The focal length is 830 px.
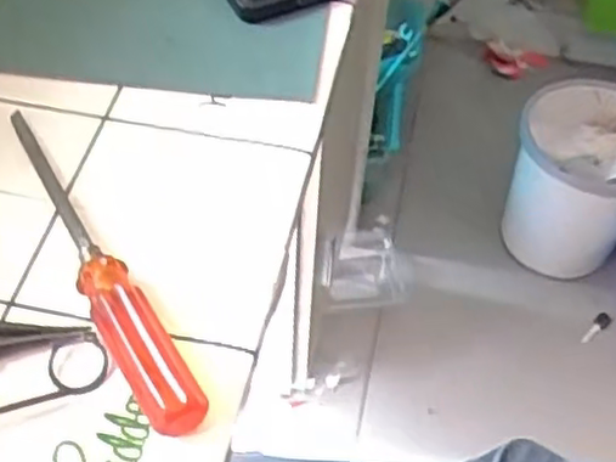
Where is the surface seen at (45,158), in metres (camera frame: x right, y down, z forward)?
(-0.123, -0.034, 0.386)

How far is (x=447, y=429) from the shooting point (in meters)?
1.137

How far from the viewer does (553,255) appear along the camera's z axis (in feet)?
4.011

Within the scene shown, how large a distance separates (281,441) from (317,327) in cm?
15.9

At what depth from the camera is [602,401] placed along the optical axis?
1.150 meters

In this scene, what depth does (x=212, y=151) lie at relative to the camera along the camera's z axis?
0.406 meters

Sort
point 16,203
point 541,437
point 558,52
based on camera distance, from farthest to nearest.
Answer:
1. point 558,52
2. point 541,437
3. point 16,203

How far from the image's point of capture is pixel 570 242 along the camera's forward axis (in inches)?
46.66

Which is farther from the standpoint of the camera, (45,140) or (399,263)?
(399,263)

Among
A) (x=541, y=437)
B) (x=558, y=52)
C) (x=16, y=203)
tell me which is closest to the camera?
(x=16, y=203)

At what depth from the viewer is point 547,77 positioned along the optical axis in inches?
61.78

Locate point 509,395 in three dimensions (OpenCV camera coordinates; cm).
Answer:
(28.0, 22.9, 116.8)

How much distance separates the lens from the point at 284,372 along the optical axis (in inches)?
42.57

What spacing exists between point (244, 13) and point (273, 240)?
12.5cm

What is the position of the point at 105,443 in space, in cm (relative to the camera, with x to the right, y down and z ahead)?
(-7.5, 7.8, 30.5)

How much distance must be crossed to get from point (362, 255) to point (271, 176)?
0.848 meters

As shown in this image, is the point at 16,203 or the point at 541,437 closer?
the point at 16,203

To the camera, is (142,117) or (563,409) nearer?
(142,117)

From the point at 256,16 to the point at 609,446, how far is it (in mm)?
885

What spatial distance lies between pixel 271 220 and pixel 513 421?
32.51 inches

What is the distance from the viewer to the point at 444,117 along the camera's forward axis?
5.084ft

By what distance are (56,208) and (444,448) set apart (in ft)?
2.892

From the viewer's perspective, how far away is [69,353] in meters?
0.327
